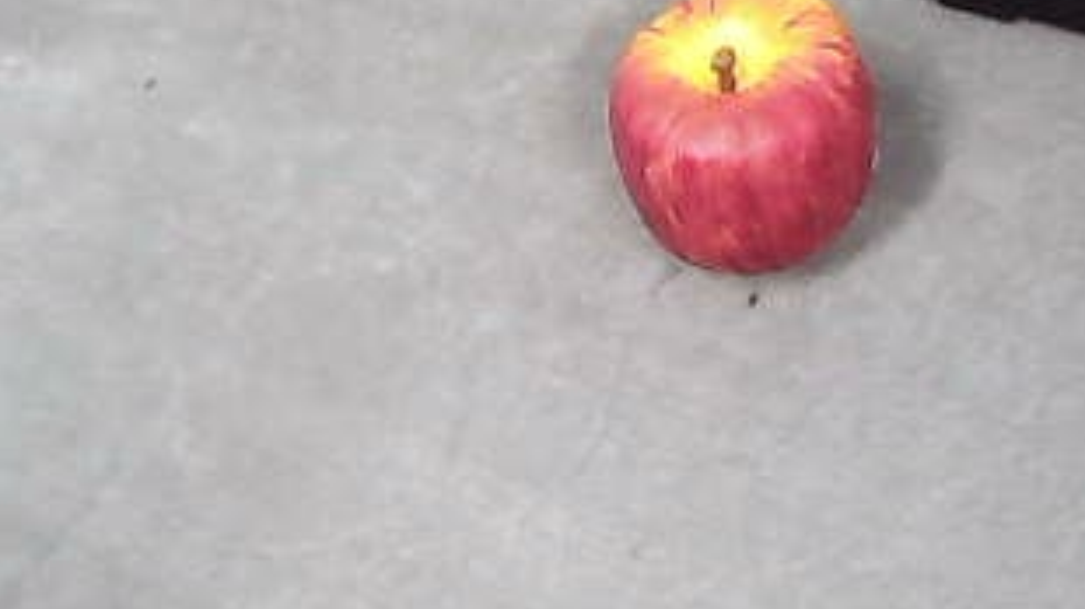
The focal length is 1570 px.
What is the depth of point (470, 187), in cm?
47.4
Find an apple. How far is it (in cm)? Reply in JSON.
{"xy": [743, 89], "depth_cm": 39.7}
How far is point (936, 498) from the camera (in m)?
0.40
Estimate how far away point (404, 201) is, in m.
0.48
